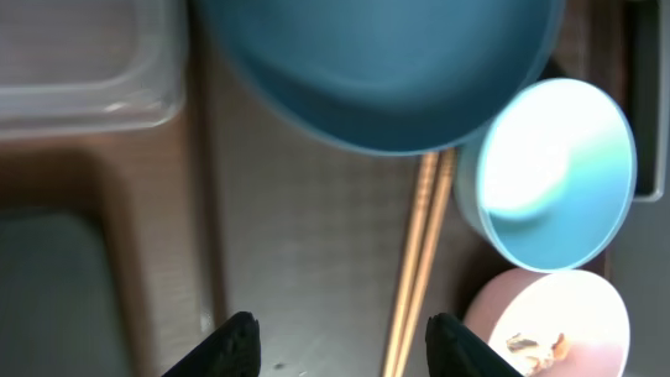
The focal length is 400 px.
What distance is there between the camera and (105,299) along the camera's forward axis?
22.4 cm

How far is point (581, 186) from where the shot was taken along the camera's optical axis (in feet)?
0.92

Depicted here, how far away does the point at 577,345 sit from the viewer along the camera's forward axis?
0.30 m

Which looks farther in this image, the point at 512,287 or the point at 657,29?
the point at 657,29

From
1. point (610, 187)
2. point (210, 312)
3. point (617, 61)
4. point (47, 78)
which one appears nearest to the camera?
point (47, 78)

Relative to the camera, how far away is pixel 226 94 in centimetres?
23.2

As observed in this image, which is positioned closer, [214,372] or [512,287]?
[214,372]

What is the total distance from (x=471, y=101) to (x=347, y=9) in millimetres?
93

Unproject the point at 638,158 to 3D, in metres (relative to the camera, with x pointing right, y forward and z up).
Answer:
(0.234, 0.303, 0.023)

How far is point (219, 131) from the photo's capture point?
0.762ft

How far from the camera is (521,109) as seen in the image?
269 millimetres

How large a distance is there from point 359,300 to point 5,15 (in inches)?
9.80

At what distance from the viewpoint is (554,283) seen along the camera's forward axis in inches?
10.75

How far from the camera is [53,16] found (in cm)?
20.5

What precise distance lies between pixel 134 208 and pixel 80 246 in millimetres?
34

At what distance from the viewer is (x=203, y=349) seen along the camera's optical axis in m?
0.07

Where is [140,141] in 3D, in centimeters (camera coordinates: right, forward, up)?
(-10.7, 22.2, 2.6)

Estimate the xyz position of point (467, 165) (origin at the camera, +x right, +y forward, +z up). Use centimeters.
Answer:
(8.5, 25.4, 1.5)

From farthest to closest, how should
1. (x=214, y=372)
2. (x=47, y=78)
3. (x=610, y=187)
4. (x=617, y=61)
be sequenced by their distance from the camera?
(x=617, y=61), (x=610, y=187), (x=47, y=78), (x=214, y=372)

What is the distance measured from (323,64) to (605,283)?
233mm

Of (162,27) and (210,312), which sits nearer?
(162,27)

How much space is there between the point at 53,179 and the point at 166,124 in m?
0.06

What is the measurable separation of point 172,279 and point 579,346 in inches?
11.53
